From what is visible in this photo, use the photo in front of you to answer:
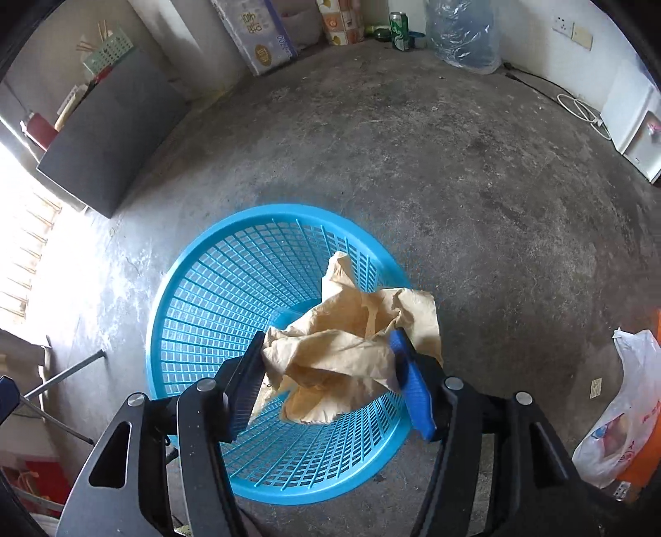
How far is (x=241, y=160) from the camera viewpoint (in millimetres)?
557

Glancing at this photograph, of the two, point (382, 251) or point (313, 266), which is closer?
point (382, 251)

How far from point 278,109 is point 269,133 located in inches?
4.55

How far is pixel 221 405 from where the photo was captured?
2.59 inches

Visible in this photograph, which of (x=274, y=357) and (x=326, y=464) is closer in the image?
(x=274, y=357)

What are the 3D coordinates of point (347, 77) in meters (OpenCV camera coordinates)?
(0.058, -0.592, 0.601)

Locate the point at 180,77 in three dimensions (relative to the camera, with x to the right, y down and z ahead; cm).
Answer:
(-60.3, -80.2, 67.4)

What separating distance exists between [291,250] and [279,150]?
1.304ft

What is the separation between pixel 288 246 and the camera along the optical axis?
9.52 inches

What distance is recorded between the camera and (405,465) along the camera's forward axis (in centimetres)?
28.1

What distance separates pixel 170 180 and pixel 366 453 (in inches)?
31.30

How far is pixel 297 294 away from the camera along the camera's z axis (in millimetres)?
331

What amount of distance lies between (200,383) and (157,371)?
0.18 meters

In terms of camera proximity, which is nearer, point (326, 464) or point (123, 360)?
point (326, 464)

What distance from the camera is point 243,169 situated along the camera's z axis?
1.775 feet

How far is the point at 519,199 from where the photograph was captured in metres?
0.37

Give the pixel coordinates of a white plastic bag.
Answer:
(624, 409)

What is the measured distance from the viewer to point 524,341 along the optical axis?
29.5cm
